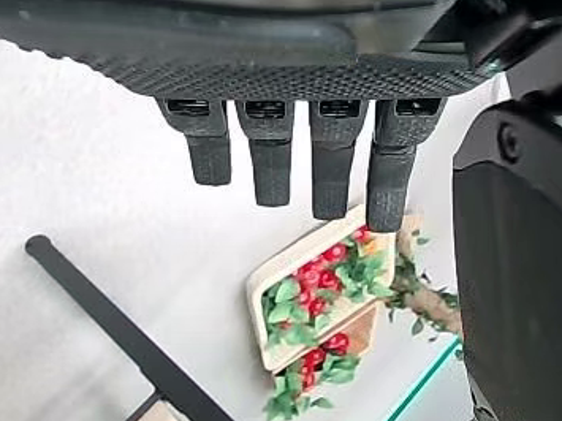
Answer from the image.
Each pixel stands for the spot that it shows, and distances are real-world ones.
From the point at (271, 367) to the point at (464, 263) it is 112.3 centimeters.
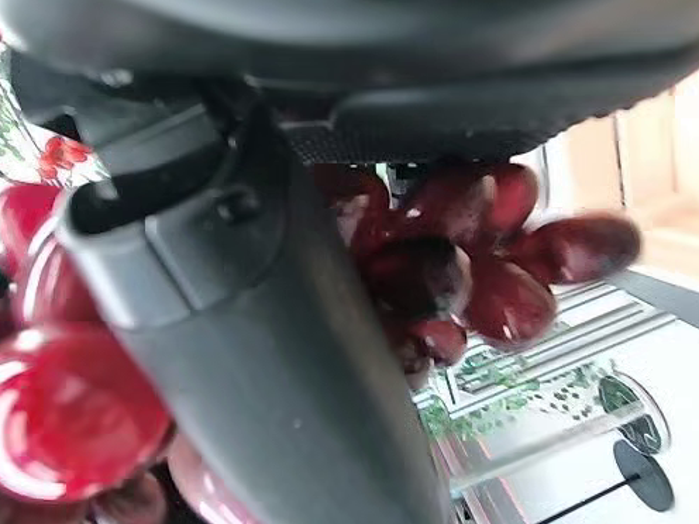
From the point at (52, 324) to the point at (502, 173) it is 10.1 centimeters.
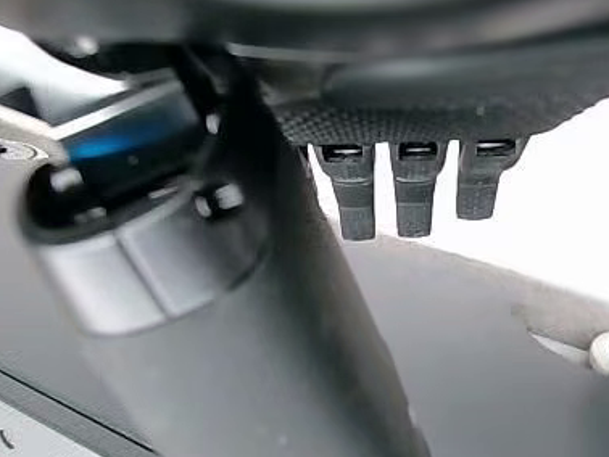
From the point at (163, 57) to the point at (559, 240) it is 54.2 centimeters.
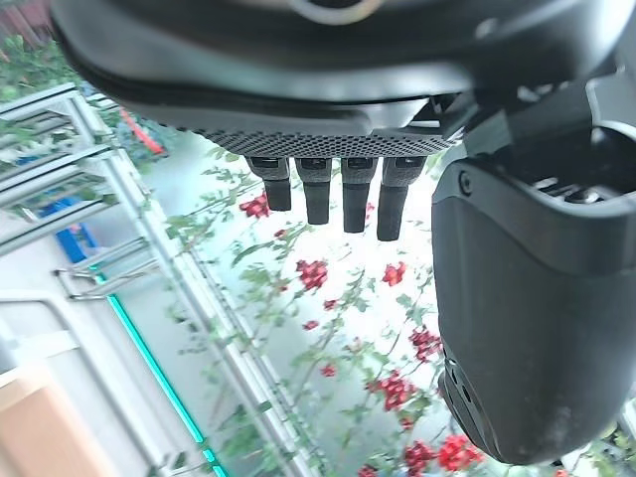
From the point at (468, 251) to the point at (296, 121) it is 4.9 centimeters.
